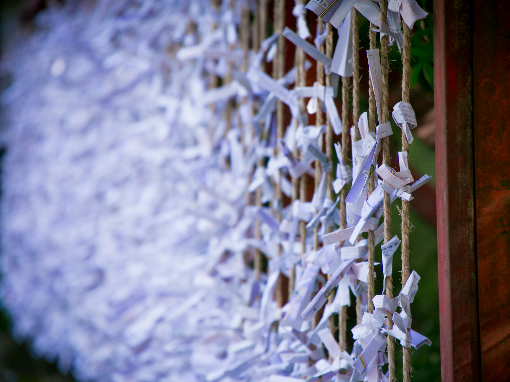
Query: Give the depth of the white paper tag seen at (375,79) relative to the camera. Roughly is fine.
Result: 51 cm
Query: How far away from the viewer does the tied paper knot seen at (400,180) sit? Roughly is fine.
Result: 50 cm
